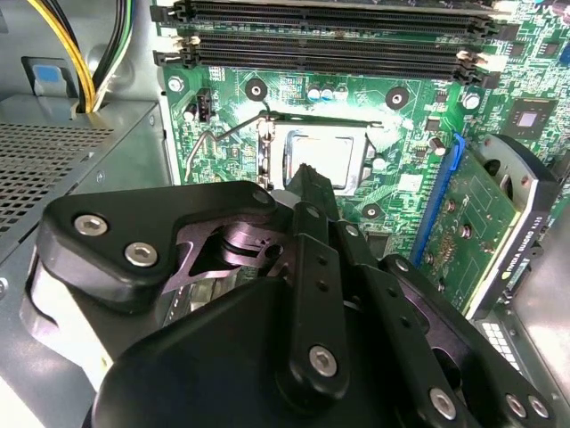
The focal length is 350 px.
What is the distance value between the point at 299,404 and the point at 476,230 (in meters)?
0.142

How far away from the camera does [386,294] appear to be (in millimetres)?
94

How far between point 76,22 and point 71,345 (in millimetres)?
179

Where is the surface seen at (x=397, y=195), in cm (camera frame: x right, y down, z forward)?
(7.2, -1.0, 22.4)

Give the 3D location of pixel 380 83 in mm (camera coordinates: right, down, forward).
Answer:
(50, -66, 183)

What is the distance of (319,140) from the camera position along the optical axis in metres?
0.198

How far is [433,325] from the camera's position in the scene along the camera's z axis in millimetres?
106

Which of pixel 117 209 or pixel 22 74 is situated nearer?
pixel 117 209

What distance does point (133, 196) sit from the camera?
3.45 inches

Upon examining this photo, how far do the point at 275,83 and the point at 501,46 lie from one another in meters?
0.111

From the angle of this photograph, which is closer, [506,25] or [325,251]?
[325,251]

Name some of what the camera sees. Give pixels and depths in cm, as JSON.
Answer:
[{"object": "expansion card", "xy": [480, 224], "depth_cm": 16.6}]

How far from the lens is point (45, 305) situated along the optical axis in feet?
0.259

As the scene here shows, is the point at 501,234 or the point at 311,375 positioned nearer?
the point at 311,375

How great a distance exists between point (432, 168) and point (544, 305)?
138 mm

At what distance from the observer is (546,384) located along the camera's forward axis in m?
0.240

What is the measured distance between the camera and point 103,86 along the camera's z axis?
0.180 meters

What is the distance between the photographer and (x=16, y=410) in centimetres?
11.4
